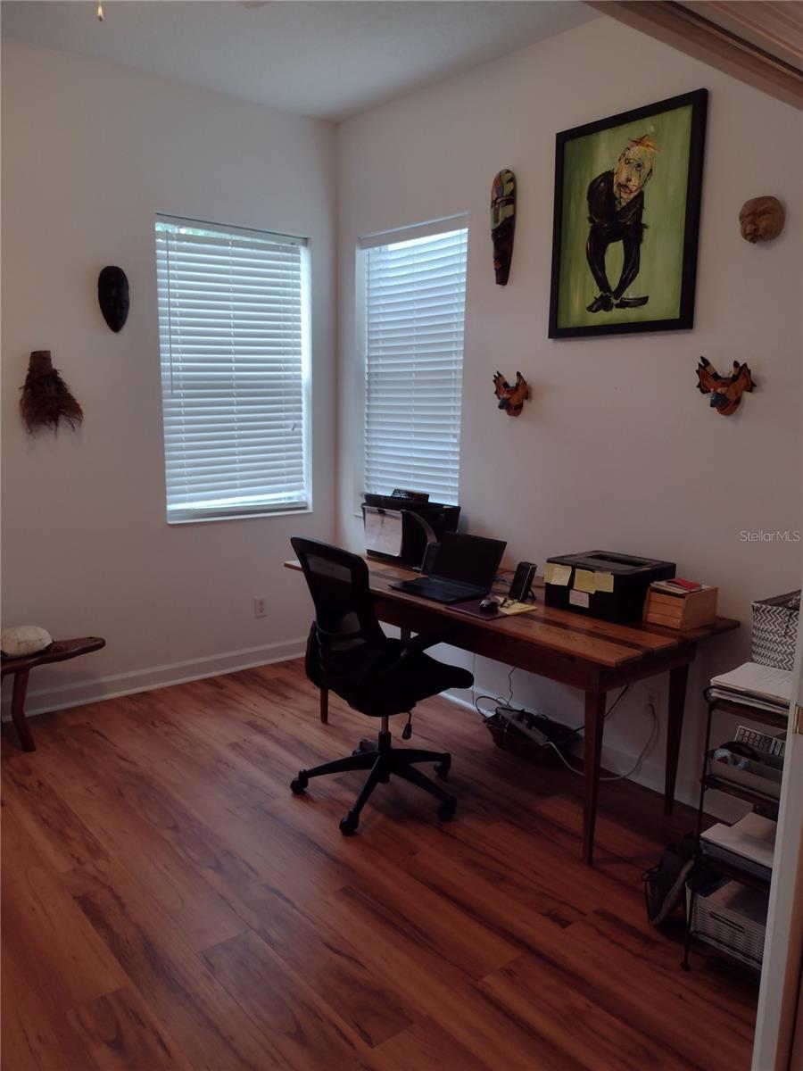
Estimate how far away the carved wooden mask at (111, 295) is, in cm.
403.0
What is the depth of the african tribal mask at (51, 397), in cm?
389.4
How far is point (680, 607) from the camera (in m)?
2.949
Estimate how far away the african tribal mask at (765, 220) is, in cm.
281.4
